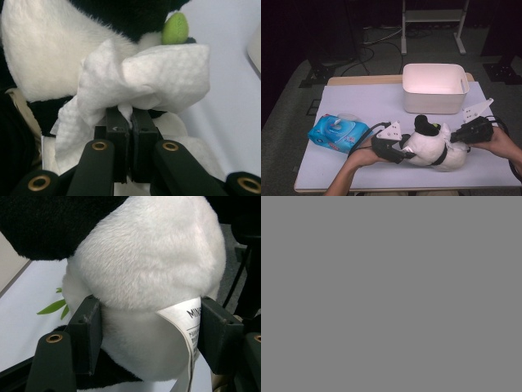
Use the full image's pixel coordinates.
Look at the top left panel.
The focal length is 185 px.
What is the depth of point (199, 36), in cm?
29.8
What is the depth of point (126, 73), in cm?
8.6
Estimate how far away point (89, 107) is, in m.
0.10
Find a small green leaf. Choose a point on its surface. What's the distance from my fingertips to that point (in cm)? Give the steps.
Where the fingertips would meet: pixel (120, 113), depth ≈ 11.2 cm
Small green leaf: pixel (175, 28), depth ≈ 9.2 cm
Ahead = object depth - fingertip depth = 9.2 - 11.2 = -2.0 cm
Right of the fingertips ≈ 2.6 cm
Down from the fingertips ≈ -4.3 cm
Total distance = √(ahead² + right² + down²) = √((-2.0)² + 2.6² + (-4.3)²) = 5.4 cm
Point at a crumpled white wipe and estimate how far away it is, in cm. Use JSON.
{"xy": [146, 77], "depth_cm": 8.6}
